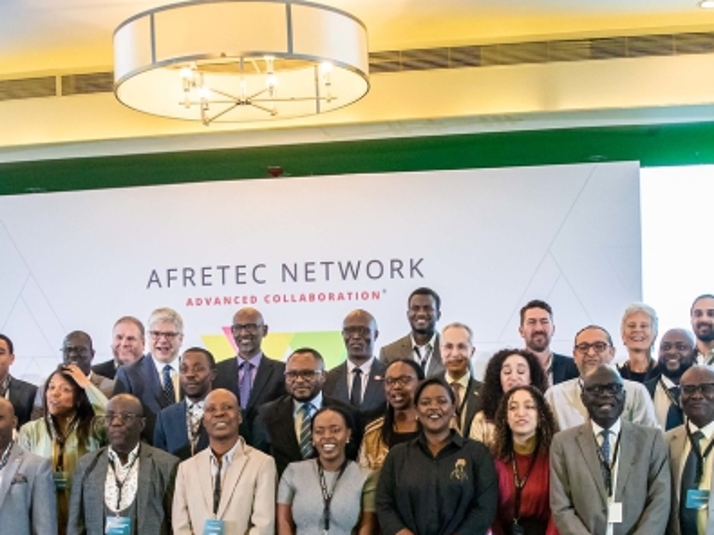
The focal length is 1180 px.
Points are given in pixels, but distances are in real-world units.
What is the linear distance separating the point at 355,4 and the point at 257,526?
13.5 feet

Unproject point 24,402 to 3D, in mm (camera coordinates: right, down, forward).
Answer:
(-1739, 706, 6144)

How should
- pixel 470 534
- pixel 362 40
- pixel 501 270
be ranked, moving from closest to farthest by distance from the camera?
1. pixel 470 534
2. pixel 362 40
3. pixel 501 270

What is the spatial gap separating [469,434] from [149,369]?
2.08 meters

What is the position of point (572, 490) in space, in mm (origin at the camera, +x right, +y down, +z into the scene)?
(858, 892, 4661)

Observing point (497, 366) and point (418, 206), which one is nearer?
point (497, 366)

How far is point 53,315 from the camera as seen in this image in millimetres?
8712

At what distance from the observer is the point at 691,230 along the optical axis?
27.2 ft

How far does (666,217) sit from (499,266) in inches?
48.0

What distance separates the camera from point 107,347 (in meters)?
8.82

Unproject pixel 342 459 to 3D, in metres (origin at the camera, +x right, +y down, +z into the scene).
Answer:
(-0.06, 0.80, 4.85)

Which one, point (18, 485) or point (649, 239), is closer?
point (18, 485)

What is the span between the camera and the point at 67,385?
5.49 meters

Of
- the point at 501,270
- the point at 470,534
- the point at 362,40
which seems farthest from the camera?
the point at 501,270

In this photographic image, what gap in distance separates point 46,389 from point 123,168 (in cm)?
378

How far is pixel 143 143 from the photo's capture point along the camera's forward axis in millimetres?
8940

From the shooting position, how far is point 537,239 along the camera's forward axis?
8.21 metres

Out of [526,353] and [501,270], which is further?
[501,270]

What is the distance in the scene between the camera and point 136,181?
9.12 m

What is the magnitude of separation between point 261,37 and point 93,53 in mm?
2846

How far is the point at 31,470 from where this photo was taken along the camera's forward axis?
16.8 feet

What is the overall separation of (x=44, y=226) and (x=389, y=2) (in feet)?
10.0

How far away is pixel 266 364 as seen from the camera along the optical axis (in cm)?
612
